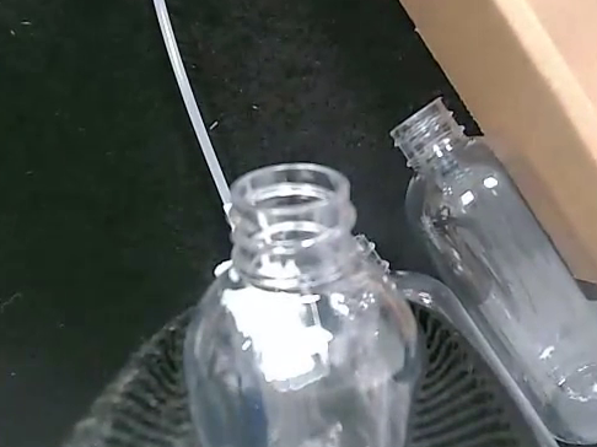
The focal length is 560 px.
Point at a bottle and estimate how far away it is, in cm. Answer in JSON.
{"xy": [579, 362], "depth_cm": 16.6}
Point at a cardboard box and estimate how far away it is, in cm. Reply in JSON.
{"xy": [587, 59], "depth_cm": 19.3}
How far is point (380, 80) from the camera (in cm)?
18.6
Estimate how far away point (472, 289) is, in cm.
17.2
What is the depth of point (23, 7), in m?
0.174
